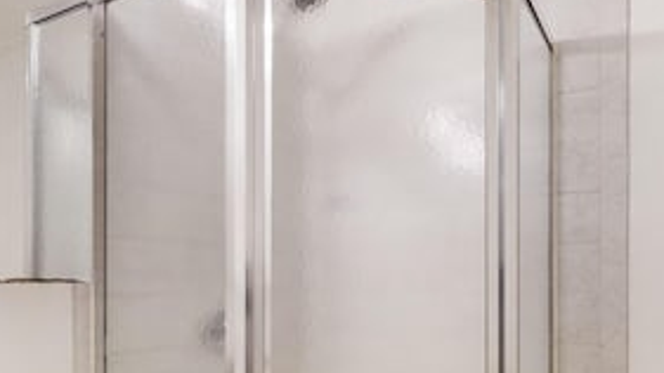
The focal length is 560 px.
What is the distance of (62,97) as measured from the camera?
1246mm

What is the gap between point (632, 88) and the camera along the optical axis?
61.0 inches

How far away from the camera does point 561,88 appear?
5.39 ft

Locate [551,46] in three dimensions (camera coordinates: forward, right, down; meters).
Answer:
(1.63, 0.60, -0.37)

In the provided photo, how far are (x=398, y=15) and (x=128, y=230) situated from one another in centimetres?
71

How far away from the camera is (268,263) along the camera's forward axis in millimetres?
1029

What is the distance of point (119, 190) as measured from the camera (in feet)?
4.06

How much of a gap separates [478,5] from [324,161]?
45cm

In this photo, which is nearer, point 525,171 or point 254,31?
point 254,31

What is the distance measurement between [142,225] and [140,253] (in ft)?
0.20

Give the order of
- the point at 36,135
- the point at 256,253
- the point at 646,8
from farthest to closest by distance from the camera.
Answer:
the point at 646,8
the point at 36,135
the point at 256,253

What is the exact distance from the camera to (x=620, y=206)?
4.95ft

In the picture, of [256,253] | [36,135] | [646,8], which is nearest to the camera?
[256,253]

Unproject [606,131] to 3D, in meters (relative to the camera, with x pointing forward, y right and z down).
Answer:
(1.56, 0.73, -0.13)

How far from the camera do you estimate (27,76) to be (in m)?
1.21

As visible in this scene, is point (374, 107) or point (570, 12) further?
point (570, 12)

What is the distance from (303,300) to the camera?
1052mm

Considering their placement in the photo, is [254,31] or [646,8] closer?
[254,31]

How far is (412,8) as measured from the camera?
117 cm

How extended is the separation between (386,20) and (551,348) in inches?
37.8

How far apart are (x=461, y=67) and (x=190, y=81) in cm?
54

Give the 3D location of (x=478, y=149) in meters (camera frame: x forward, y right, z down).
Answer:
(1.16, 0.29, -0.06)

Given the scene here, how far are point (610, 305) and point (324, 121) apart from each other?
0.95m
